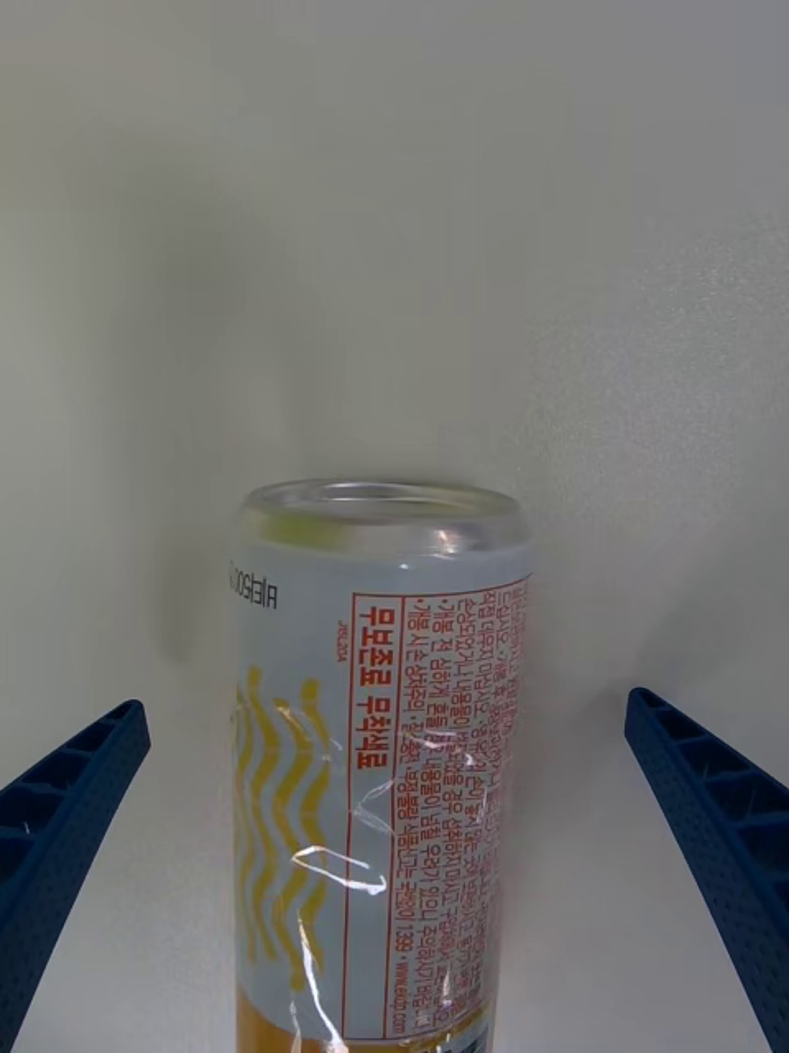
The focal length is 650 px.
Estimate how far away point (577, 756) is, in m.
0.142
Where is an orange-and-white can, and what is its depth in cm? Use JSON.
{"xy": [382, 774], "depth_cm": 9.8}
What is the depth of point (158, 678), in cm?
15.1
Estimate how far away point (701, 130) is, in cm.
11.8
